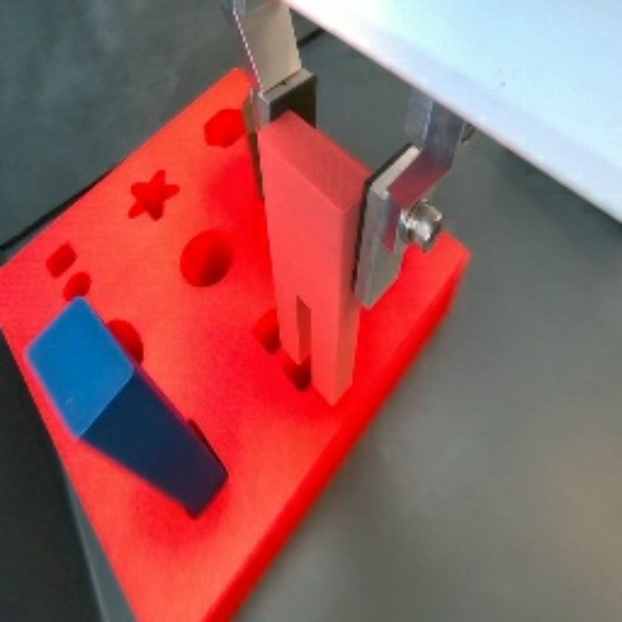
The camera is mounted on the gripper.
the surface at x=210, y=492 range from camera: 7.2 inches
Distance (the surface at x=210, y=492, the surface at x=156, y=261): 5.0 inches
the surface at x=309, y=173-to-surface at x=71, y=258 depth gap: 6.2 inches
